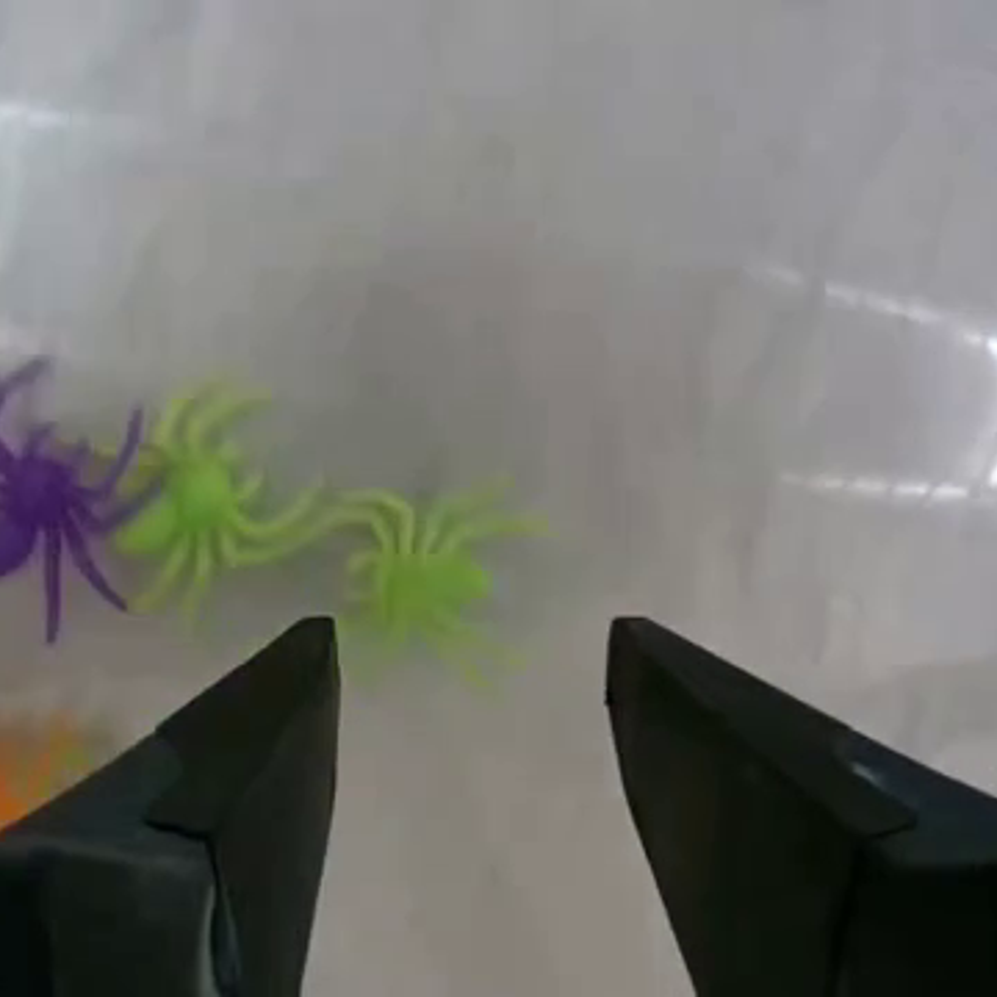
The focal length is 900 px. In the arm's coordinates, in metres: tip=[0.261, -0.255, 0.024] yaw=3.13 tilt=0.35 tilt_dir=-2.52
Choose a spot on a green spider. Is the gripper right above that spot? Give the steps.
Green spider: at (422, 580)
Going straight down, the gripper lands at: (441, 636)
Offset right in the picture ≈ -0.003 m
Offset up in the picture ≈ 0.008 m
Picture right, in the arm's axes = (cos(yaw), sin(yaw)) = (cos(3.13), sin(3.13)) = (-1.000, 0.012)
Picture up, in the arm's axes = (-sin(yaw), cos(yaw)) = (-0.012, -1.000)
Move = offset right × picture right + offset up × picture up = -0.003 × (-1.000, 0.012) + 0.008 × (-0.012, -1.000) = (0.003, -0.008) m
Goal = tip + move = (0.261, -0.255) + (0.003, -0.008) = (0.264, -0.263) m
Distance to move = √(0.003² + (-0.008)²) = 0.009 m
Lined up (within 0.02 m)? 0.009 < 0.02, so yes
